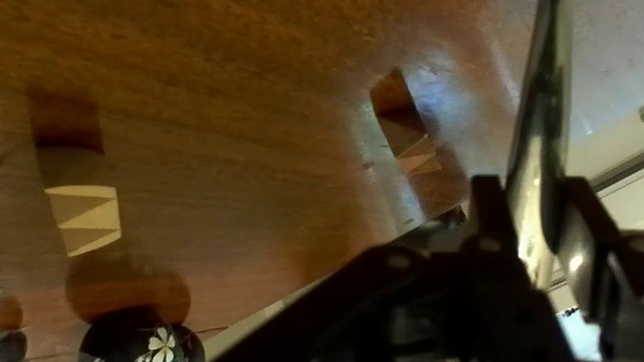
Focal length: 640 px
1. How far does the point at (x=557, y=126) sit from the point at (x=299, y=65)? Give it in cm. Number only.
13
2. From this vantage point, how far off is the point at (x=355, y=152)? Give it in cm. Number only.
36
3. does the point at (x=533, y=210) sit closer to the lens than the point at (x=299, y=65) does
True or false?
true
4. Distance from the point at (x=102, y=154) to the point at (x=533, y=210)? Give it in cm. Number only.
19
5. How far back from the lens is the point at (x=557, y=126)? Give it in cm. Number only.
15
